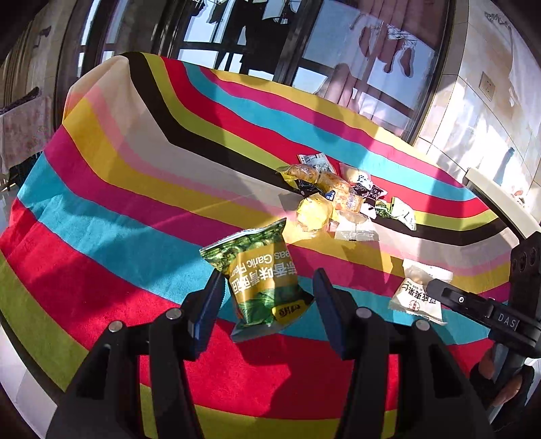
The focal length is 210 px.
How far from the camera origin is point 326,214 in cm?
24.0

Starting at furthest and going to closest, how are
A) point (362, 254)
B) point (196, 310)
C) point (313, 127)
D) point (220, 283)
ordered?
point (313, 127)
point (362, 254)
point (220, 283)
point (196, 310)

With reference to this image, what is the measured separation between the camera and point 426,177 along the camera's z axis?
448 millimetres

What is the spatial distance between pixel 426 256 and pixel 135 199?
0.471m

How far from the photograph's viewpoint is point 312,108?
0.434m

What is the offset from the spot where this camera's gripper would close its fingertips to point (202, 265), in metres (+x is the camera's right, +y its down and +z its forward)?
(-0.058, 0.002, 0.039)

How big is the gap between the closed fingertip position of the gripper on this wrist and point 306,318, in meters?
0.060

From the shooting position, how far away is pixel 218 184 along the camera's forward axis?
283 millimetres

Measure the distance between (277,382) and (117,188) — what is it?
0.876 ft

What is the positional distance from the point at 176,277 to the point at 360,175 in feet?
1.307

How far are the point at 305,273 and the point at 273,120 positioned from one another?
1.156 feet

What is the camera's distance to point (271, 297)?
0.101 meters

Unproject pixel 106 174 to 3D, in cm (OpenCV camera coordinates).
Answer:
(-22.2, -6.5, 21.2)

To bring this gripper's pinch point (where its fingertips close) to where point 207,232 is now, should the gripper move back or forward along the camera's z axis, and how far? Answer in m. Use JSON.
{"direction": "forward", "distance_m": 0.073}

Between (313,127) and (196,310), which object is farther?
(313,127)

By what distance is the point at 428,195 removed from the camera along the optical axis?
0.430 meters

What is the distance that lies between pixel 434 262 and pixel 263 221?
1.110 feet

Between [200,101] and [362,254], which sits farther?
[200,101]

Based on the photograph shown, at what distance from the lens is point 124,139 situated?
23.0 centimetres

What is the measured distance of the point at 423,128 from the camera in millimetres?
554

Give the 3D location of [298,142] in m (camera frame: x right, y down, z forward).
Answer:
(0.059, -0.171, 0.422)

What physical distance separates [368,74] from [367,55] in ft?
0.308

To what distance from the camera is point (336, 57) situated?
0.629 meters

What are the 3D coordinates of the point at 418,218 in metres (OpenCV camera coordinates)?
(0.337, -0.008, 0.389)

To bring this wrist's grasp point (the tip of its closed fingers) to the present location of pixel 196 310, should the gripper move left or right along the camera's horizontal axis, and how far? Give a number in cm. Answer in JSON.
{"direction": "left", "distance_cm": 3.1}

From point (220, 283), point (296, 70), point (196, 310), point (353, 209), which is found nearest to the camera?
point (196, 310)
